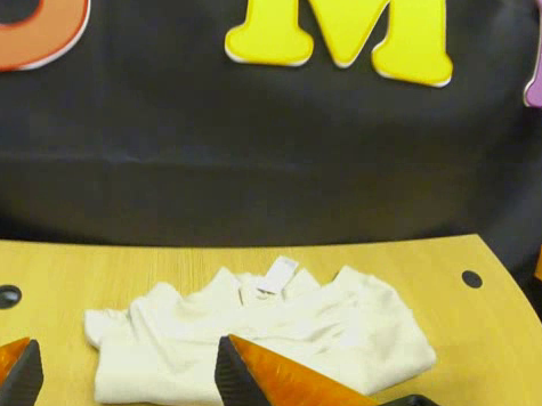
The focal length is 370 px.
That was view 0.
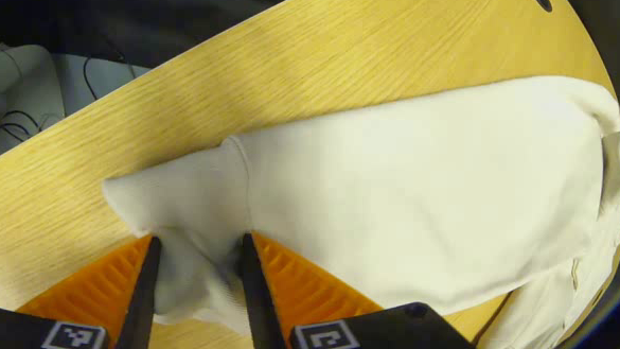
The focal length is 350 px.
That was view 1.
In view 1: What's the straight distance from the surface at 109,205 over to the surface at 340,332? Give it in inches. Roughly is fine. Looks like 4 in.
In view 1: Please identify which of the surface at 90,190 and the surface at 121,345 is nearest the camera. The nearer one is the surface at 121,345.
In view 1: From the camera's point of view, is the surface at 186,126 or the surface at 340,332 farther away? The surface at 186,126 is deeper.
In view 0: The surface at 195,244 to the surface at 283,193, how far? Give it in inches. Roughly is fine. That's roughly 7 in.
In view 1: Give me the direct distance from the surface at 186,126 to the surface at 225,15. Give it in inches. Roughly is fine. Around 33 in, point to point.
